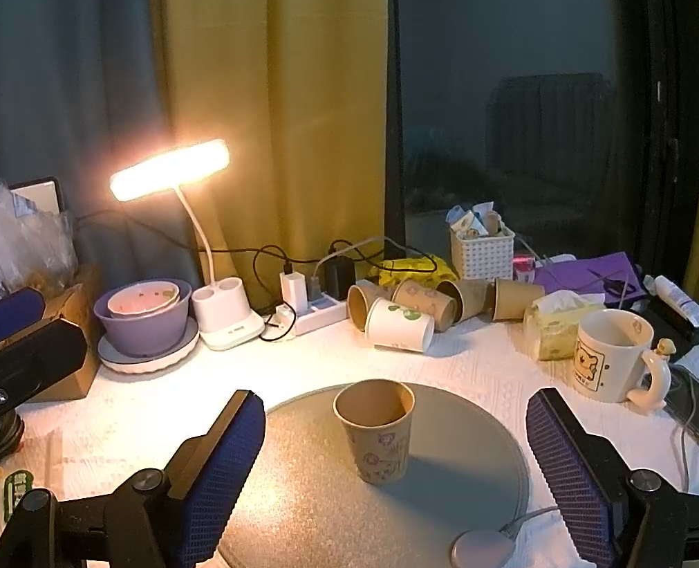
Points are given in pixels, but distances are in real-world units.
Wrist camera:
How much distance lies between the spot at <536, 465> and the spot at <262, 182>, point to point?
57.4 cm
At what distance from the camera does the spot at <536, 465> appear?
37.2 cm
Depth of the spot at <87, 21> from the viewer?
50.8 cm
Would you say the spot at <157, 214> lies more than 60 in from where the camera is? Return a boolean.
false
